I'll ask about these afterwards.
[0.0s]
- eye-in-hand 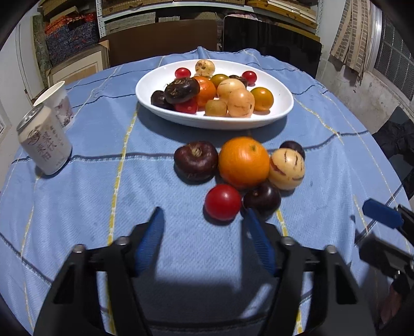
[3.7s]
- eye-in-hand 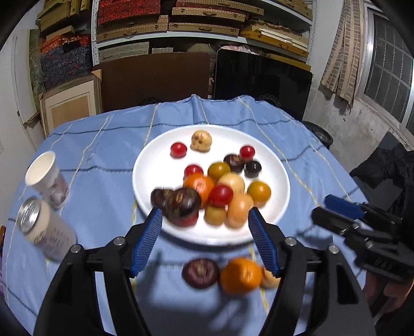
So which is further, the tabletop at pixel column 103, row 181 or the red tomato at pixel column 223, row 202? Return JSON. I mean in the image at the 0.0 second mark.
{"estimate": "tabletop"}
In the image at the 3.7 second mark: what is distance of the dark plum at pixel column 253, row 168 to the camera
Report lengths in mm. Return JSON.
{"estimate_mm": 265}
